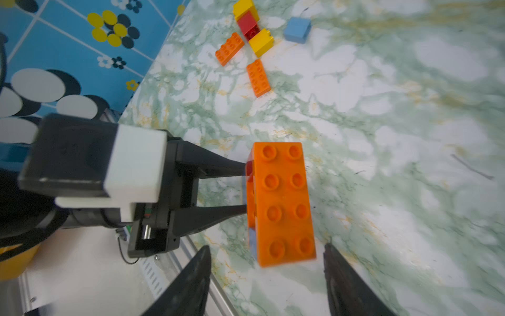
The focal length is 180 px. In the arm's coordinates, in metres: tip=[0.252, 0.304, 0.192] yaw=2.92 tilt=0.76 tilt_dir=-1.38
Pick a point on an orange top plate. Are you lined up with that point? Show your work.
Orange top plate: pixel (282, 202)
Where the gripper would land if lowered vertically: (271, 256)
Offset right in the image ~ 0.008 m
Offset up in the image ~ 0.026 m
Image right, in the arm's axes = (cos(yaw), sin(yaw)) = (cos(2.92), sin(2.92)) = (-0.976, 0.220)
Image up, in the arm's axes = (-sin(yaw), cos(yaw)) = (-0.220, -0.976)
Move = offset right * image right + offset up * image up = 0.008 * (-0.976, 0.220) + 0.026 * (-0.220, -0.976) = (-0.014, -0.024) m
Target = tip + move = (0.252, 0.304) + (-0.014, -0.024) = (0.238, 0.280) m
Length of the move = sqrt((-0.014)**2 + (-0.024)**2) = 0.028 m
Lined up (within 0.02 m)? 0.028 >= 0.02, so no
